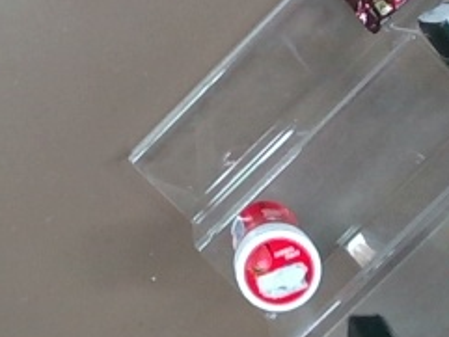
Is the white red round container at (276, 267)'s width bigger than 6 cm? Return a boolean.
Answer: false
